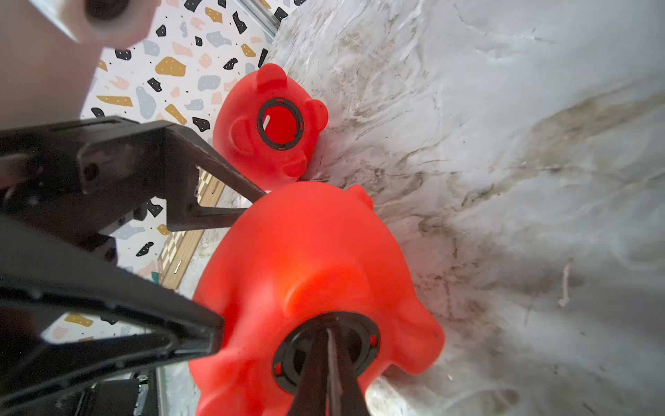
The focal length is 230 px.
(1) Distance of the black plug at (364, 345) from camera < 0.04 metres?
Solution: no
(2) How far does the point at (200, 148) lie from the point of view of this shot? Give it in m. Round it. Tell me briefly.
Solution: The point at (200, 148) appears at a camera distance of 0.14 metres.
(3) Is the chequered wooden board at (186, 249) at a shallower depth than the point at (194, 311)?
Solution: no
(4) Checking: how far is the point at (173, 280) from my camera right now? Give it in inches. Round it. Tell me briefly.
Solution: The range from the camera to the point at (173, 280) is 17 inches.
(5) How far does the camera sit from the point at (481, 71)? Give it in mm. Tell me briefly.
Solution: Along the camera's viewing axis, the point at (481, 71) is 160 millimetres out.
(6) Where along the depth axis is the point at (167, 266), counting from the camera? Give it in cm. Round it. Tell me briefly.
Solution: In this image, the depth of the point at (167, 266) is roughly 44 centimetres.
